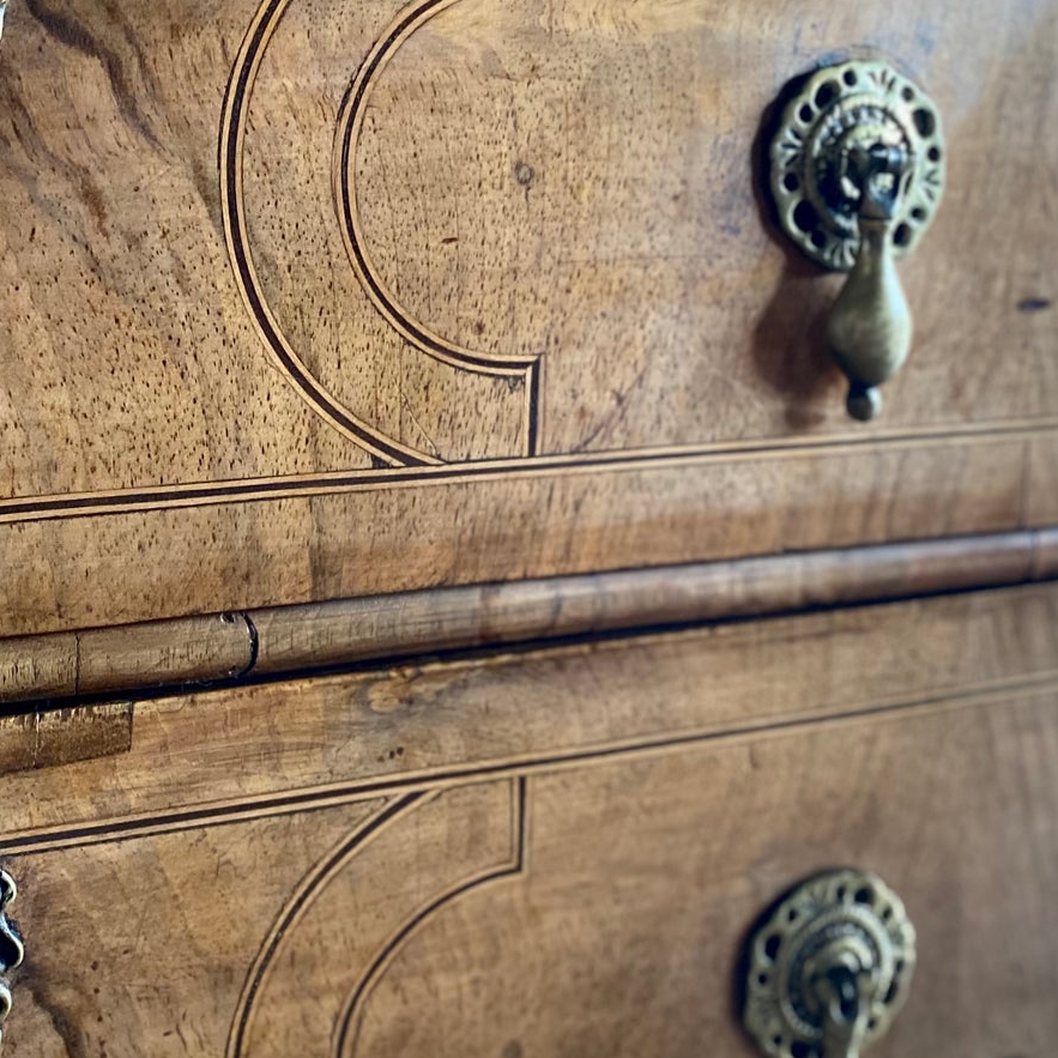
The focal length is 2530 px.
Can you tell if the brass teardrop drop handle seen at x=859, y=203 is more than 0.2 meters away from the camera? yep
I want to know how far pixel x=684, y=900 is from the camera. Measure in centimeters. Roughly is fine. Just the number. 59
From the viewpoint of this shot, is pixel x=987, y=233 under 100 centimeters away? yep
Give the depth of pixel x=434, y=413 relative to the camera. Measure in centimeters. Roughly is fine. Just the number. 55
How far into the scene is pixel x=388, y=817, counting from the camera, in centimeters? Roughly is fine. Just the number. 56
